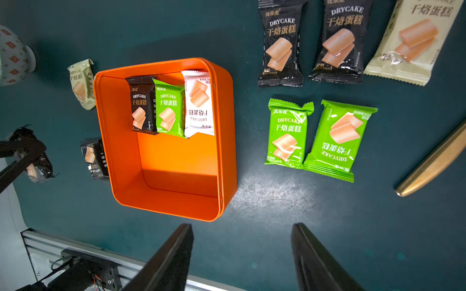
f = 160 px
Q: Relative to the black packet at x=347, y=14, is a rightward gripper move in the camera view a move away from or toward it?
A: toward
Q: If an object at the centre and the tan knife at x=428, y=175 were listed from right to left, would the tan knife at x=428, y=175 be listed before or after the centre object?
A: before
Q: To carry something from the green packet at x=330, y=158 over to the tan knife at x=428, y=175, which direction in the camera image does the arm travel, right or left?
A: right
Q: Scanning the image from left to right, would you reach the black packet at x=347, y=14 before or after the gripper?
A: after
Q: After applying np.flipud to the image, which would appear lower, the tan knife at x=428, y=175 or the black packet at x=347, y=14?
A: the black packet
